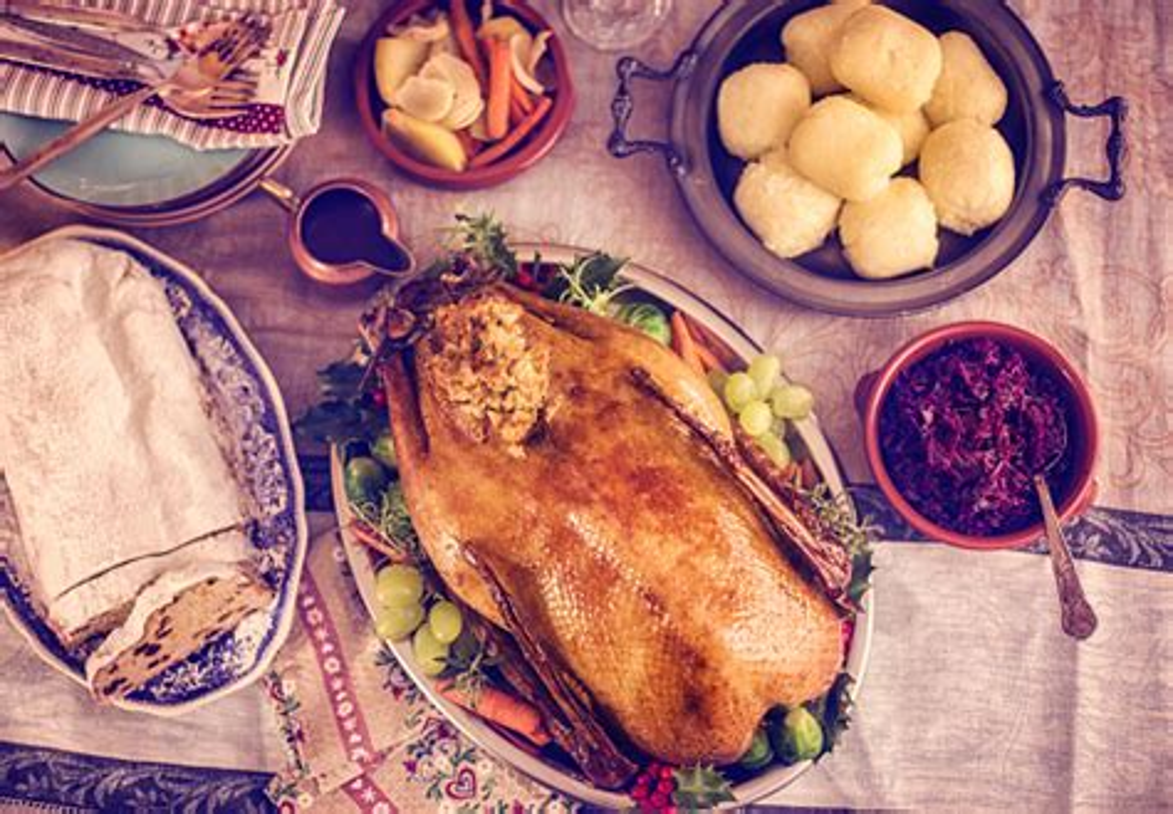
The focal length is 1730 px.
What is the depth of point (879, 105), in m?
1.16
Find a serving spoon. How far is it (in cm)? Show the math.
Location: (1062, 560)
Opposite edges: (1062, 426), (1080, 639)
Apparent span = √((1080 - 1062)² + (639 - 426)²) = 214 px
Real span ≈ 14.1 cm
Distance = focal length × real span / apparent span = 1730 × 14.1 / 214 = 114.0 cm
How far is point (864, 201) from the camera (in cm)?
115.5
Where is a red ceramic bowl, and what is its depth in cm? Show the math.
Location: (1043, 362)
Opposite edges: (857, 392), (1095, 456)
Apparent span = √((1095 - 857)² + (456 - 392)²) = 246 px
Real span ≈ 16.2 cm
Distance = focal length × real span / apparent span = 1730 × 16.2 / 246 = 113.9 cm
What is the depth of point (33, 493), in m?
1.11
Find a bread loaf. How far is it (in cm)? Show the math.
Location: (174, 624)
Opposite edges: (90, 681), (251, 575)
Apparent span = √((251 - 90)² + (681 - 575)²) = 193 px
Real span ≈ 12.6 cm
Distance = focal length × real span / apparent span = 1730 × 12.6 / 193 = 112.9 cm
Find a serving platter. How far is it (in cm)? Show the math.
Location: (496, 733)
Opposite edges: (511, 763), (733, 327)
Apparent span = √((733 - 511)² + (763 - 327)²) = 489 px
Real span ≈ 32.6 cm
Distance = focal length × real span / apparent span = 1730 × 32.6 / 489 = 115.3 cm
